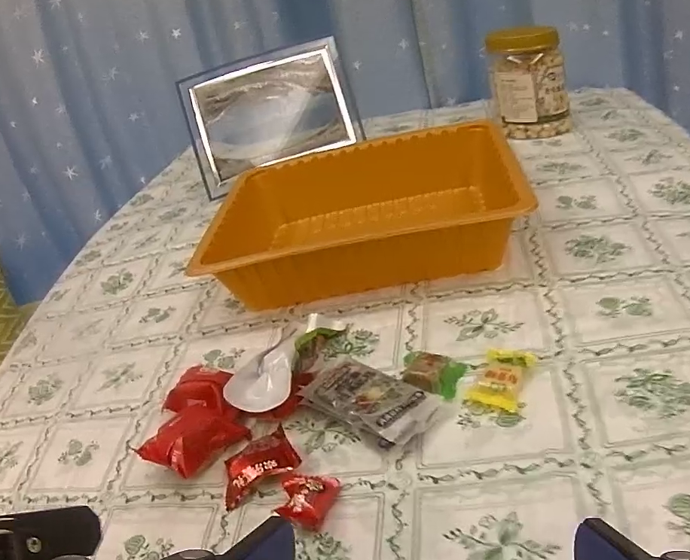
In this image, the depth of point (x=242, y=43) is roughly 92.6 centimeters.
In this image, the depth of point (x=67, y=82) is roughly 97.6 centimeters.
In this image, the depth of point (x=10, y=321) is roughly 100.2 centimeters.
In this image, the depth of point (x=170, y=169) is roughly 93.0 centimeters.
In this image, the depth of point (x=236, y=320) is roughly 47.1 centimeters.
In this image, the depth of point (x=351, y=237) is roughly 40.1 centimeters.
